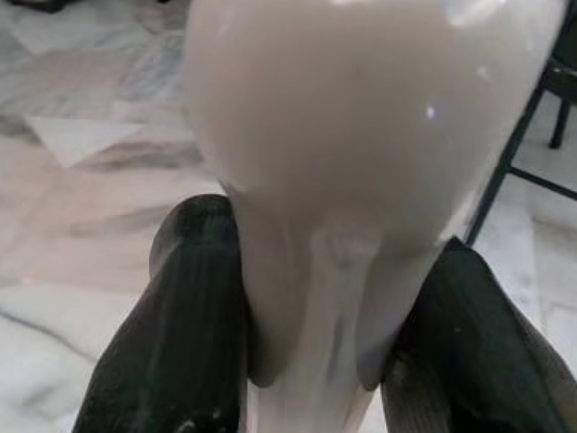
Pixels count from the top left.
Which is the closer of the two, the point at 330,326 or the point at 8,317? Use a full sentence.
In the depth comparison of the point at 330,326 and the point at 8,317, the closer one is the point at 330,326.

Find the depth of the point at 233,278. Use a full sentence.
The image puts the point at 233,278 at a depth of 72 millimetres.

The point at 46,273 — depth? Use a full sentence.
Measured from the camera, the point at 46,273 is 1052 millimetres away.

Nearer to camera: the point at 54,333, or the point at 516,103? Use a full sentence.
Of the point at 54,333 and the point at 516,103, the lower depth value goes to the point at 516,103.

camera to the point at 297,9 distance pls
Use a full sentence.
In this image, the depth of the point at 297,9 is roughly 58 millimetres.

